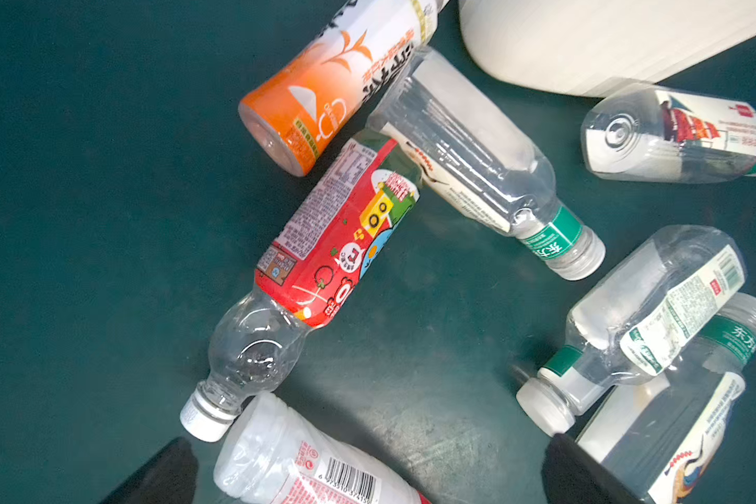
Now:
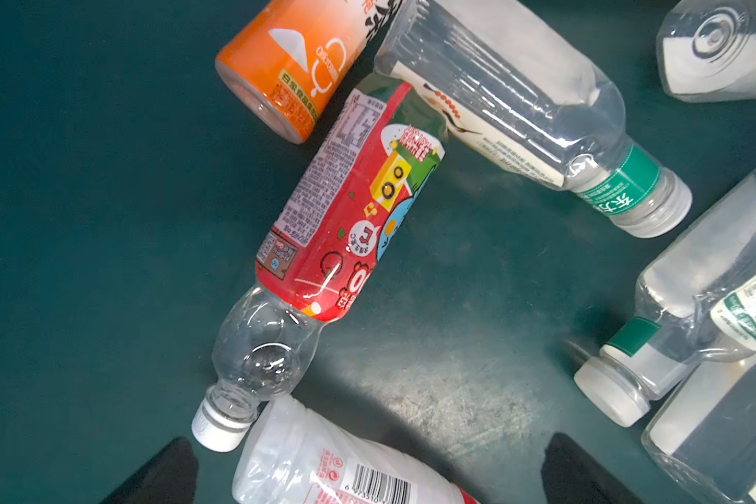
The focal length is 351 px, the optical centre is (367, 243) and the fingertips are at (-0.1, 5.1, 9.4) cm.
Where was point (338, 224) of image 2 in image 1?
[332, 243]
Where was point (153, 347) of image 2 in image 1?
[146, 345]
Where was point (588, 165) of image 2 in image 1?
[528, 217]
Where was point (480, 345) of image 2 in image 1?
[439, 363]
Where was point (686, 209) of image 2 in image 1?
[601, 259]
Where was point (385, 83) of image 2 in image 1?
[375, 137]
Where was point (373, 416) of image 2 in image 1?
[344, 422]
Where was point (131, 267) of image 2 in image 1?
[133, 270]
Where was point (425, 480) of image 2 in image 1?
[388, 478]
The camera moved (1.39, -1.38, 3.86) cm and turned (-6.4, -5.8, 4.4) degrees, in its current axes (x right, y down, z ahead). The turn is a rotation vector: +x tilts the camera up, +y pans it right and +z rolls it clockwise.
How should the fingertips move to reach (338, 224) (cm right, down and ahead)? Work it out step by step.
Match in image 1: (332, 243)
Lens distortion: small
Without the rotation = (332, 243) rotated by (6.4, 5.8, -4.4) degrees = (366, 205)
Disparity in x = 366 - 338 = 28 px
Pixels from centre = 366 - 367 = -1 px
Depth = (focal length * move right - pixels from centre * move ahead) / disparity = (351 * 1.39 - (-1) * 3.86) / 28 = (487.89 - (-3.86)) / 28 = 491.75 / 28 = 17.6 cm
Right of the camera = (x - centre x) * depth / focal length = (338 - 367) * 17.6 / 351 = -1.5 cm
Down from the camera = (y - centre y) * depth / focal length = (224 - 243) * 17.6 / 351 = -1.0 cm
Offset = (right, down, depth) - fingertips = (-1.5, -1.0, 17.6) - (-0.1, 5.1, 9.4) = (-1.4, -6.1, 8.2) cm
Would the fingertips close on that exact spot? no
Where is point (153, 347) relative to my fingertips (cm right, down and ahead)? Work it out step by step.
Match in image 1: (146, 345)
Lens distortion: small
Without the rotation = (146, 345) rotated by (6.4, 5.8, -4.4) degrees = (204, 313)
Disparity in x = 204 - 153 = 51 px
Pixels from centre = 204 - 367 = -163 px
Depth = (focal length * move right - pixels from centre * move ahead) / disparity = (351 * 1.39 - (-163) * 3.86) / 51 = (487.89 - (-629.18)) / 51 = 1117.07 / 51 = 21.9 cm
Right of the camera: about -13.3 cm
Down from the camera: about 6.0 cm
Offset = (right, down, depth) - fingertips = (-13.3, 6.0, 21.9) - (-0.1, 5.1, 9.4) = (-13.2, 0.9, 12.5) cm
Would the fingertips close on that exact spot? no
